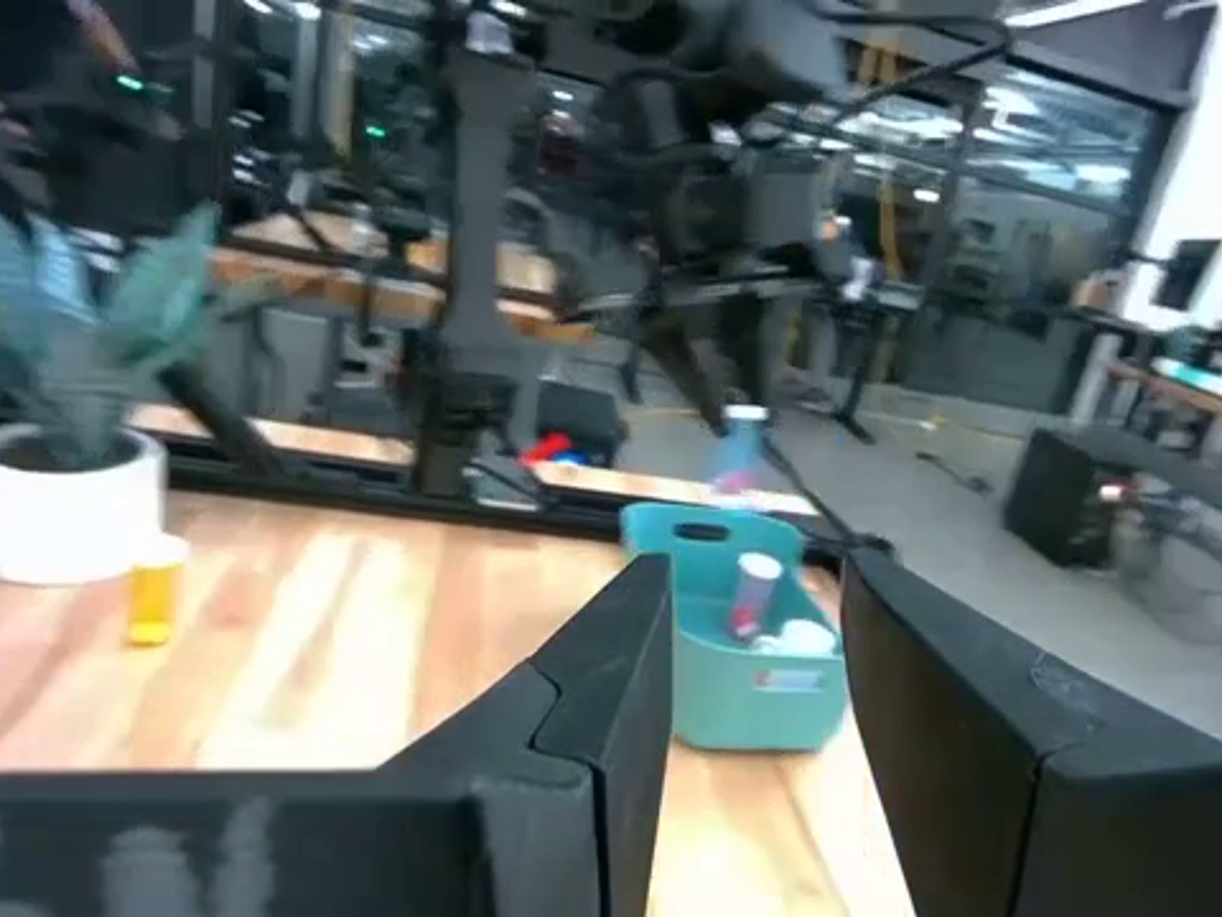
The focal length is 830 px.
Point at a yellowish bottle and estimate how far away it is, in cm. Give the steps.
Position in the image: (159, 564)
Edge pixels: (144, 645), (164, 534)
Span in the image = √((164 − 144)² + (645 − 534)²) = 113 px
Actual span ≈ 6.6 cm
Distance from the camera = focal length × actual span / span in the image = 830 × 6.6 / 113 = 48.5 cm
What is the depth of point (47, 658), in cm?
43.9
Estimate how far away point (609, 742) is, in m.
0.063
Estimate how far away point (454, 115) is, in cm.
64.0
